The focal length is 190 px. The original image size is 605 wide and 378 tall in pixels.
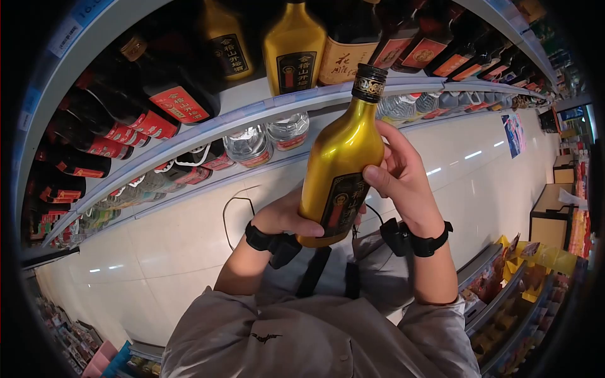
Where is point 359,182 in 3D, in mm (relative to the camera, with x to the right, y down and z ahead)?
(57, -6, 206)

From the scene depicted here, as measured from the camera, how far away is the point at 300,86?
0.292 meters

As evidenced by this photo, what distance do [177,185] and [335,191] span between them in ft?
1.990

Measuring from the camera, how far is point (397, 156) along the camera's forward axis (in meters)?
0.211

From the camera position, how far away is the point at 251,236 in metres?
0.305

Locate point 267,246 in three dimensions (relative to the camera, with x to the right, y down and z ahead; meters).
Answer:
(-0.067, 0.099, 0.318)

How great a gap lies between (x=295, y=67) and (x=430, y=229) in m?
0.289

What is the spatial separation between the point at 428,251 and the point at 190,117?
44.2 cm

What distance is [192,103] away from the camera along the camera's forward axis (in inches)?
9.53

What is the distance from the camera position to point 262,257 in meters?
0.338

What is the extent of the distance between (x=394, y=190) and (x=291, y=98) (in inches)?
9.35

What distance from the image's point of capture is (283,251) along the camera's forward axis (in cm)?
30.6

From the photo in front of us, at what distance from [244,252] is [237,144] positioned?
0.403m

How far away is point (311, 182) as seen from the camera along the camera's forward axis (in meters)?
0.211

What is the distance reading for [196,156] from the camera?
0.449 metres

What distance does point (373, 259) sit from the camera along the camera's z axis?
41.1 centimetres

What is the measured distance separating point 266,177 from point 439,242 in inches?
27.43

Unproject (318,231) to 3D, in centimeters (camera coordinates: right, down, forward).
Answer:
(1.3, 5.1, 22.6)
